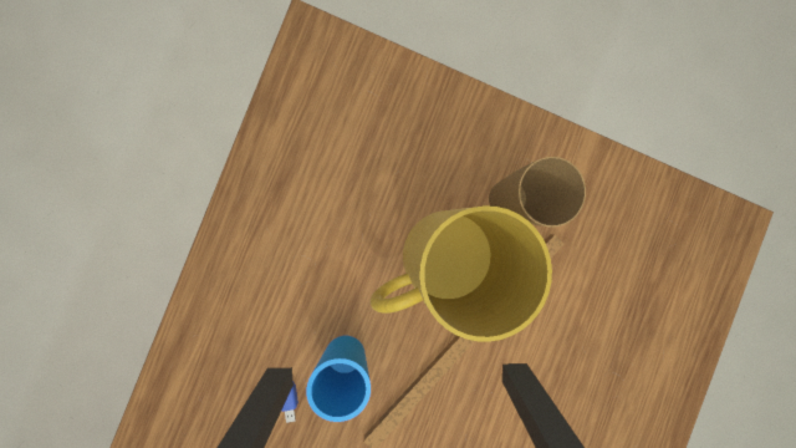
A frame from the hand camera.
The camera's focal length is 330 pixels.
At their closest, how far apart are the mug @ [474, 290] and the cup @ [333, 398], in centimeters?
About 4.2cm
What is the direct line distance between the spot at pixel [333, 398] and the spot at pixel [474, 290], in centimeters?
About 15.5cm
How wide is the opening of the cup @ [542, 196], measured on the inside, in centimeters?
About 4.9cm
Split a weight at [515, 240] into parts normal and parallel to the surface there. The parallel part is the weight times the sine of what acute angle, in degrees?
About 90 degrees
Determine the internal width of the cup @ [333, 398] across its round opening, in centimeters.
About 4.1cm
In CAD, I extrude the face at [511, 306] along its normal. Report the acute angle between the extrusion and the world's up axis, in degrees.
About 90 degrees
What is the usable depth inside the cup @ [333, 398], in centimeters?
About 6.1cm
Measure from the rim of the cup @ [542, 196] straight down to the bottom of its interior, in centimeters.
About 7.6cm
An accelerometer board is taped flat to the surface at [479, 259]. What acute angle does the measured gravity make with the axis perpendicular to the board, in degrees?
About 0 degrees
